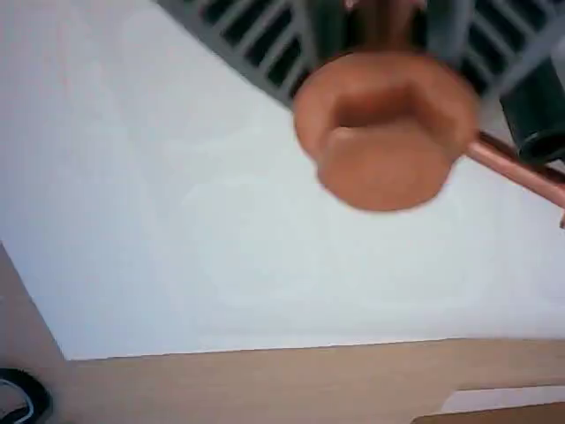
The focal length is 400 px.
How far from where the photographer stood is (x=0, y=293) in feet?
0.688

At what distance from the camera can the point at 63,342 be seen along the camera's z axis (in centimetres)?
21.3

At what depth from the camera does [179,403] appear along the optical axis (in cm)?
21.8

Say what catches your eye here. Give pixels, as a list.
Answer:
- copper bolt [384,129]

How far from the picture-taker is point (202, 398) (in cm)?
21.9

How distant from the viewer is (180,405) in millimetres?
218

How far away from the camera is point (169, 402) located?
0.217 metres

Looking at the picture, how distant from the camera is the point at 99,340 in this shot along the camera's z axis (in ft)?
0.701

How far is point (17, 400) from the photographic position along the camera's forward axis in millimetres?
199
